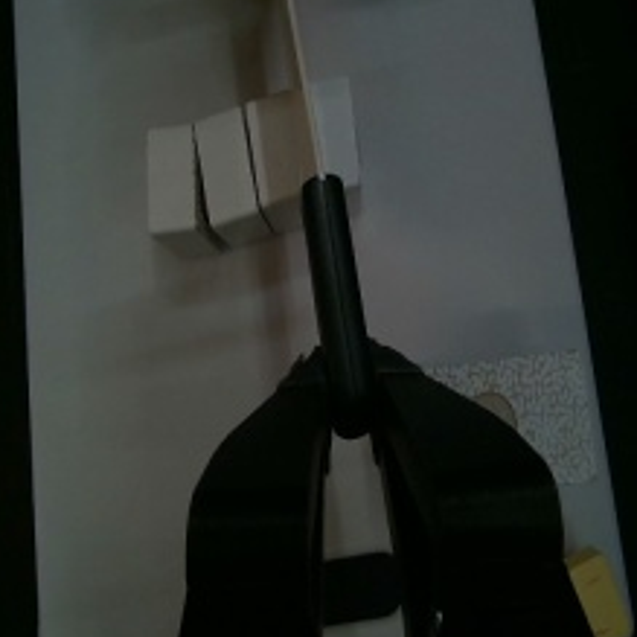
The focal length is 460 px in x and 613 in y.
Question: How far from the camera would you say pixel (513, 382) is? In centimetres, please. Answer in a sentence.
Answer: Relative to the camera, pixel (513, 382) sits at a depth of 16.2 cm.

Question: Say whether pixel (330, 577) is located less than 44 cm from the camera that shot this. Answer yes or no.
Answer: yes

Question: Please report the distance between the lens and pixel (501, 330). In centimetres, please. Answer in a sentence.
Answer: The z-distance from the camera to pixel (501, 330) is 20.2 cm.

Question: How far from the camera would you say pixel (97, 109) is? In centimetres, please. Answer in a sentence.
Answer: The distance between the lens and pixel (97, 109) is 23.8 cm.

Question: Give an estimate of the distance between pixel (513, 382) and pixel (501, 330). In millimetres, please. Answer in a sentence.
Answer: The segment joining pixel (513, 382) and pixel (501, 330) has a length of 44 mm.

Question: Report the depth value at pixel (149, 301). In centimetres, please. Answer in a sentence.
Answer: Pixel (149, 301) appears at a camera distance of 22.2 cm.

